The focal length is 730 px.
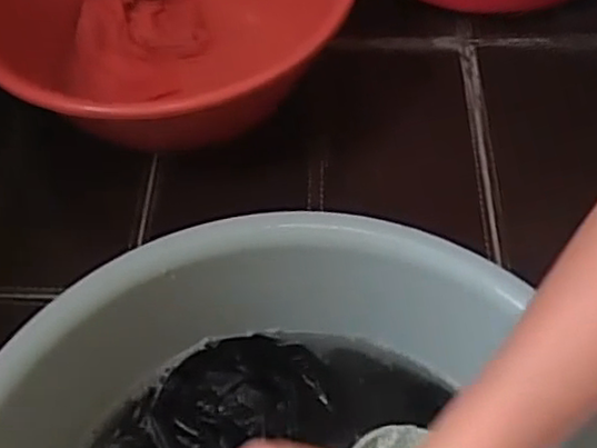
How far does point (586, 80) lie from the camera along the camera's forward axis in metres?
0.764

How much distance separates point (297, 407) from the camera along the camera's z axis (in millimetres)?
499

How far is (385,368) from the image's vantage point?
52.2cm

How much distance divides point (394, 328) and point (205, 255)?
14.0cm

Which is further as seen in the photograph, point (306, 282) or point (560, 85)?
point (560, 85)

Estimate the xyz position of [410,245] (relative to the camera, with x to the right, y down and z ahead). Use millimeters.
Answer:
(69, 13, 458)

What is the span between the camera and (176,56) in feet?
2.423

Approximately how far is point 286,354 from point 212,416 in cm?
6.5

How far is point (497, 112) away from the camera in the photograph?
0.790 meters

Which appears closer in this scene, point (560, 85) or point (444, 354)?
point (444, 354)

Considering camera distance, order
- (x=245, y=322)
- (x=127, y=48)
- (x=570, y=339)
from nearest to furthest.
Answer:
1. (x=570, y=339)
2. (x=245, y=322)
3. (x=127, y=48)

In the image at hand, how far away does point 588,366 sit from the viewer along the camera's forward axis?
1.067ft

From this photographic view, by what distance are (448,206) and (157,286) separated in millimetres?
332

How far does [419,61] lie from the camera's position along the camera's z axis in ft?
2.458

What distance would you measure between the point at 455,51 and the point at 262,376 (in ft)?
1.364

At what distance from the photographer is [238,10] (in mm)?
803

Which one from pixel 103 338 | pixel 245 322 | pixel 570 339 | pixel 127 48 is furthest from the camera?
pixel 127 48

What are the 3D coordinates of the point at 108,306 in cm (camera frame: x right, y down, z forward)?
(-11.7, 5.0, 45.0)

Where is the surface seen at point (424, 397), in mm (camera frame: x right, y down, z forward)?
(85, 117, 509)

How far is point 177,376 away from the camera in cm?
49.9

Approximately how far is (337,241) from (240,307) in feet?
0.285

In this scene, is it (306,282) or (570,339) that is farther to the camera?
(306,282)

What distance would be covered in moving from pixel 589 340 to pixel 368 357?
218mm
